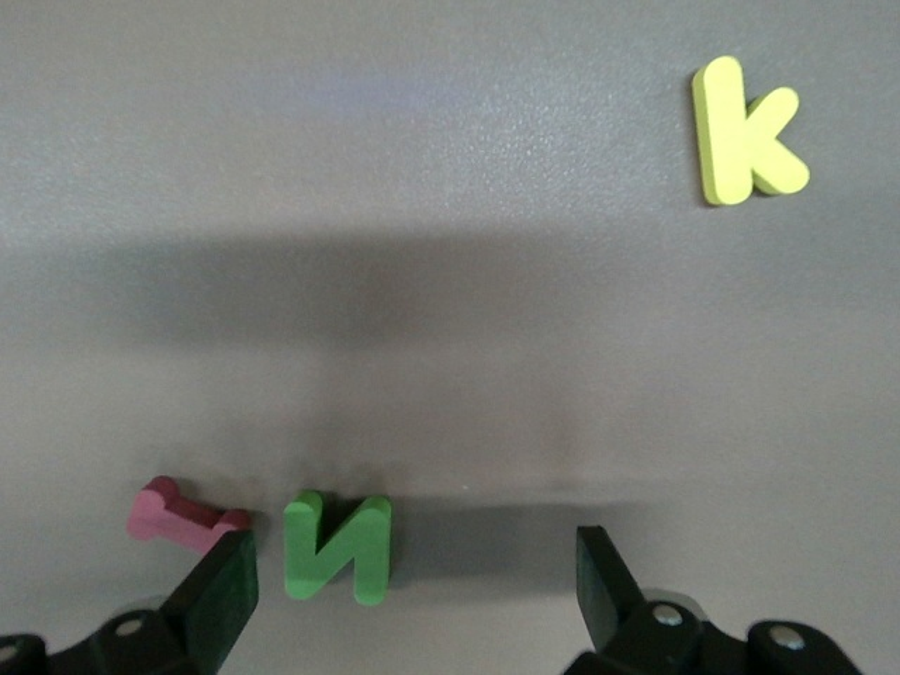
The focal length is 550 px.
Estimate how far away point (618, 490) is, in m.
0.155
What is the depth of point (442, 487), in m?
0.156
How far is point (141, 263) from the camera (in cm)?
14.4
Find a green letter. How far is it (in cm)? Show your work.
Position in the image: (338, 547)
Edge pixels: (286, 545), (388, 550)
Size in pixels = √((388 − 286)² + (550 − 545)²) = 102 px
Physical size ≈ 2.9 cm
Distance from the camera = focal length × physical size ÷ size in pixels = 550 × 2.9 ÷ 102 = 15.6 cm
